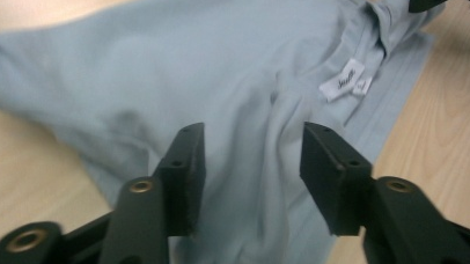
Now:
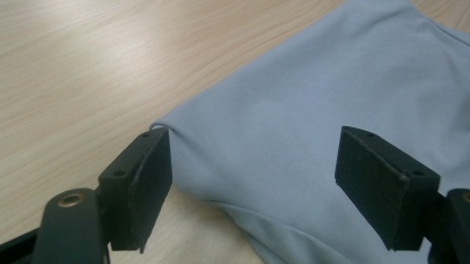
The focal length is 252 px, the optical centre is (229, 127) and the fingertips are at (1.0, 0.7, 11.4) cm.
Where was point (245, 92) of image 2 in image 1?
[114, 26]
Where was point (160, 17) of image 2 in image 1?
out of view
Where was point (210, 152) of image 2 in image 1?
[45, 72]
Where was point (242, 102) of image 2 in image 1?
[108, 35]
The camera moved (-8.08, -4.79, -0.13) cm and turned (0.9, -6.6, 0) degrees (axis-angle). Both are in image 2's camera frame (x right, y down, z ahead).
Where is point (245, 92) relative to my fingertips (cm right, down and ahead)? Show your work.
Match in image 1: (114, 26)
Lens distortion: small
Without the rotation = (114, 26) rotated by (-0.9, 6.6, 0) degrees = (148, 35)
Shift in x = 148 - 245 = -97 px
Pixels from centre = 148 - 229 = -81 px
Depth = (focal length × move right - pixels from centre × move ahead) / shift = (252 × (-8.08) - (-81) × (-0.13)) / (-97) = (-2036.16 - 10.53) / (-97) = -2046.69 / (-97) = 21.1 cm
Right of the camera = (x - centre x) × depth / focal length = (245 - 229) × 21.1 / 252 = 1.3 cm
Down from the camera = (y - centre y) × depth / focal length = (92 - 127) × 21.1 / 252 = -2.9 cm
Offset = (right, down, depth) - fingertips = (1.3, -2.9, 21.1) - (1.0, 0.7, 11.4) = (0.3, -3.6, 9.7) cm
Between the fingers? no
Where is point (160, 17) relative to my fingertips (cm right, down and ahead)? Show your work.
Match in image 1: out of view, so can't triangulate
Estimated depth ≈ 28.3 cm
Right of the camera = (x - centre x) × depth / focal length = (160 - 229) × 28.3 / 252 = -7.7 cm
Down from the camera = (y - centre y) × depth / focal length = (17 - 127) × 28.3 / 252 = -12.4 cm
Offset = (right, down, depth) - fingertips = (-7.7, -12.4, 28.3) - (1.0, 0.7, 11.4) = (-8.7, -13.1, 16.9) cm
Between the fingers? no
